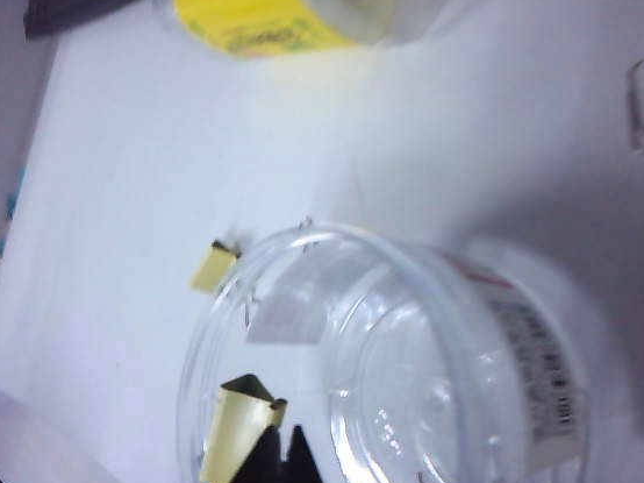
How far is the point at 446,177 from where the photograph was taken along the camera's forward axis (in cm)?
19.2

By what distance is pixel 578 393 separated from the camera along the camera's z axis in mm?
147

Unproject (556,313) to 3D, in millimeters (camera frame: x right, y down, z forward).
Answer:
(70, 22, 157)

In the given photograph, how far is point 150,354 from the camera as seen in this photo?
30.9cm

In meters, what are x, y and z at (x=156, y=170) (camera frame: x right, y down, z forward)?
(-0.107, -0.046, 0.343)

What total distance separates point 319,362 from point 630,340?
11.7 centimetres

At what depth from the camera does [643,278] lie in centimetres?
14.3

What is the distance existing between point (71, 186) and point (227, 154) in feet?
0.68

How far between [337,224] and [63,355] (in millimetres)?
266

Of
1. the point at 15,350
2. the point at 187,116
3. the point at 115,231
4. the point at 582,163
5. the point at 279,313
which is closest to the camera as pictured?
the point at 582,163

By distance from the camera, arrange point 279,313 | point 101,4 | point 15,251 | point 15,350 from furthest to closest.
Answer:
1. point 15,251
2. point 15,350
3. point 101,4
4. point 279,313

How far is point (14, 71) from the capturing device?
654 millimetres

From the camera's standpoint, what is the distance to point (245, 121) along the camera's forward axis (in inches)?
11.23

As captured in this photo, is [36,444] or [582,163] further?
[36,444]

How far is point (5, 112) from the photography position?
652 mm

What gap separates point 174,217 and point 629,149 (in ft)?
0.80

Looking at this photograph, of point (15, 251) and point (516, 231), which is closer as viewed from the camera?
point (516, 231)

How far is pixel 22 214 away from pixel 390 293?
43.4cm

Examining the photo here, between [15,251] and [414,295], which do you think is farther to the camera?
[15,251]

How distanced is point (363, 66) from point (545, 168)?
9.9 cm

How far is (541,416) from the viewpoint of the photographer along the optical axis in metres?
0.12

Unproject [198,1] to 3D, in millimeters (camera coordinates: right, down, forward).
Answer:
(-54, -104, 230)

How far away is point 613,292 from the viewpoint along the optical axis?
14.7 centimetres
